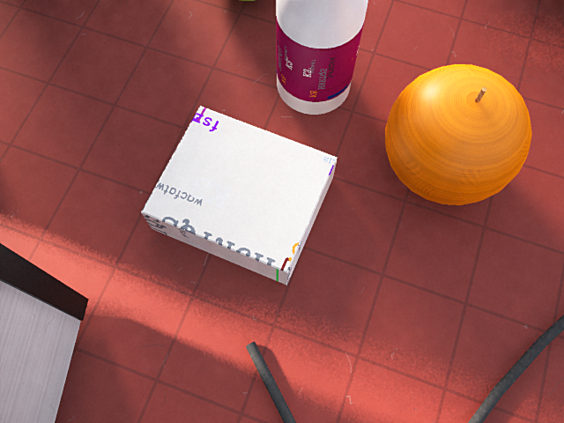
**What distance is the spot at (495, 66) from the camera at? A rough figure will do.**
37 centimetres

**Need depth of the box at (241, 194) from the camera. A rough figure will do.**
30 centimetres

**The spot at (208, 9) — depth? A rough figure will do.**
39 centimetres

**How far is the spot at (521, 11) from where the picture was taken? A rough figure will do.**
39 centimetres

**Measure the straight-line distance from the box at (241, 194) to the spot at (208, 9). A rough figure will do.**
16 centimetres

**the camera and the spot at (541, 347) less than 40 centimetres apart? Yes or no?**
yes

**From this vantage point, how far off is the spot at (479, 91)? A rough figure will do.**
28 centimetres

